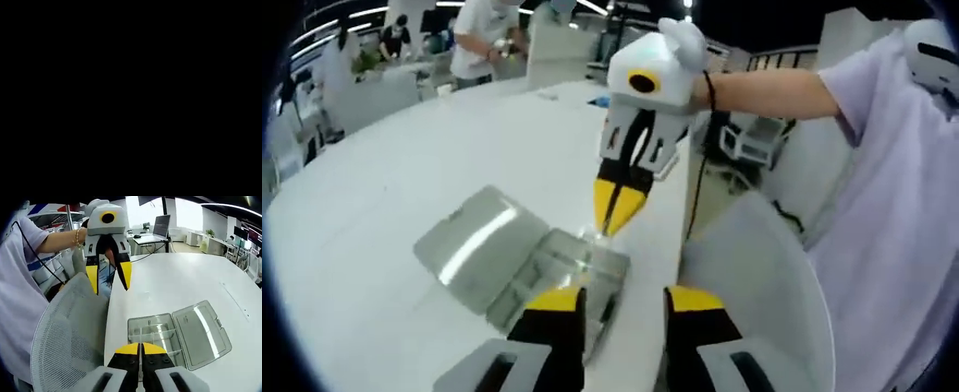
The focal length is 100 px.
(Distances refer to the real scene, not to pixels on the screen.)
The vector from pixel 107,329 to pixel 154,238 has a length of 32.9 in.
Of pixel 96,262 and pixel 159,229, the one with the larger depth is pixel 159,229.
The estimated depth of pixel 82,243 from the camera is 9.0 in.
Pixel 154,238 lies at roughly 30.1 in from the camera.
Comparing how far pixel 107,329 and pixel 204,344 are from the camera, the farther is pixel 107,329.
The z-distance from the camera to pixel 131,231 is 111.9 in.
